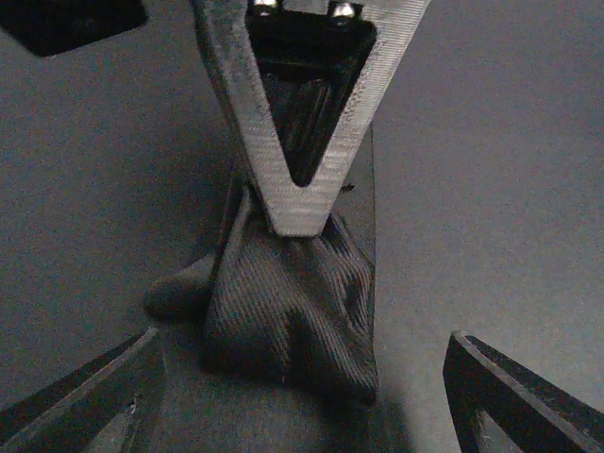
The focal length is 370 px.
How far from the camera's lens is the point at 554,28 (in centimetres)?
26.5

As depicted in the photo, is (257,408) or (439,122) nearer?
(257,408)

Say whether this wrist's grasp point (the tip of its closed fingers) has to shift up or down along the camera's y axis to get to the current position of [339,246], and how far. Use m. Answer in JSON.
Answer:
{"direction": "up", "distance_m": 0.028}

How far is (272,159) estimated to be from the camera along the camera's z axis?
0.350 ft

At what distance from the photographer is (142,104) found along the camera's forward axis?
183mm

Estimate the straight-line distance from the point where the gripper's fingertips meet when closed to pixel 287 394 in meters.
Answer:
0.022

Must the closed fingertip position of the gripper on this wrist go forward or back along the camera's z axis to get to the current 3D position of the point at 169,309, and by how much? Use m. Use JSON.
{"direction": "forward", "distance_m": 0.027}

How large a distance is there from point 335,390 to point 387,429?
0.83 inches

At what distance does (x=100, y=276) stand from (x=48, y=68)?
137 millimetres

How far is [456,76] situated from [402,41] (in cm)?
13.6

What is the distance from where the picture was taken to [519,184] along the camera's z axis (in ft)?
0.556

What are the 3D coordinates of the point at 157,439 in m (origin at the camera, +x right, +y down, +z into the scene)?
(-0.040, 0.058, 0.100)

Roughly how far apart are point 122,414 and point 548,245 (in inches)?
6.29

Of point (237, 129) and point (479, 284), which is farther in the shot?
point (479, 284)

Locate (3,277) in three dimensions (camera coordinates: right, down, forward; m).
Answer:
(-0.102, 0.017, 0.125)

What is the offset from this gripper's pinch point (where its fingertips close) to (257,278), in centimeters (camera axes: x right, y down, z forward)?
(-1.3, -1.9, 0.8)

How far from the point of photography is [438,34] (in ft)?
0.812

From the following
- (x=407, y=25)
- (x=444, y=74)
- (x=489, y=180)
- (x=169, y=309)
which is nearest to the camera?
(x=407, y=25)

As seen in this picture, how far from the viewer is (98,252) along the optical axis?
0.437 ft

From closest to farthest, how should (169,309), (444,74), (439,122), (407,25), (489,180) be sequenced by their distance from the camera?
(407,25)
(169,309)
(489,180)
(439,122)
(444,74)

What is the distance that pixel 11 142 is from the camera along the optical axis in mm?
161

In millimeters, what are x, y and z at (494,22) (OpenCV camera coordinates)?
(138, -149, 264)

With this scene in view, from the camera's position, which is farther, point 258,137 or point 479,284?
point 479,284

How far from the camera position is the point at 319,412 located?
108 millimetres

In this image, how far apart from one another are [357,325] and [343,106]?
6.4 cm

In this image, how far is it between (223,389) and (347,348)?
40 millimetres

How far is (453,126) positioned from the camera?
190mm
